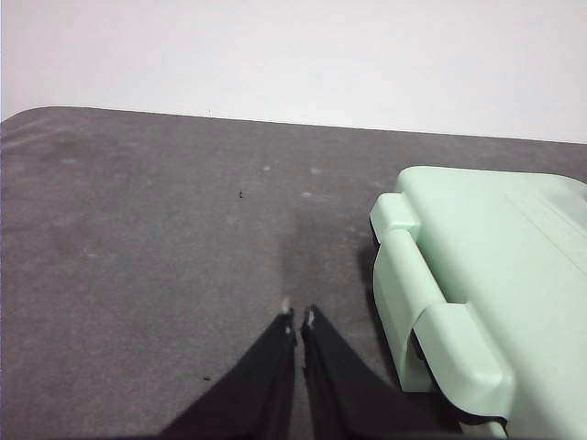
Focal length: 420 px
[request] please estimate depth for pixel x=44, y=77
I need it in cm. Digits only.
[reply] 63.2
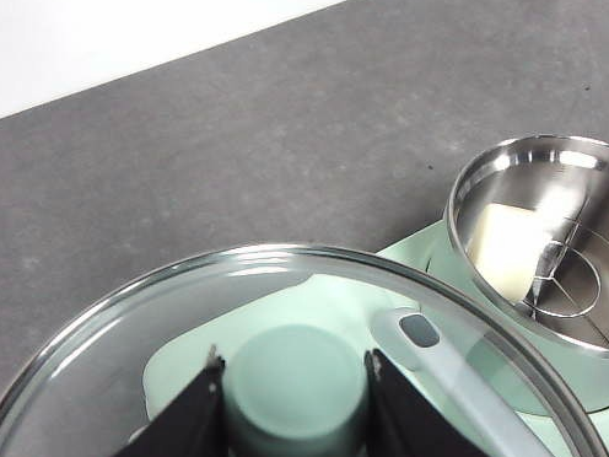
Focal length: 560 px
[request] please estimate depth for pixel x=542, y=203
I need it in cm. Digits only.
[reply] 37.4
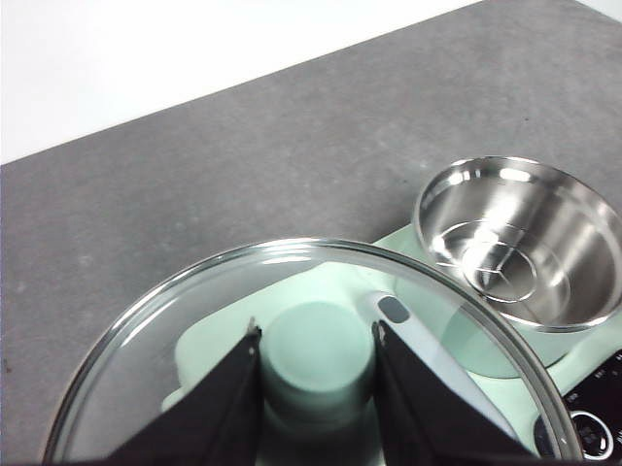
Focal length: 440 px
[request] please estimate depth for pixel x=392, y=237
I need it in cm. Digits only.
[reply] 42.4
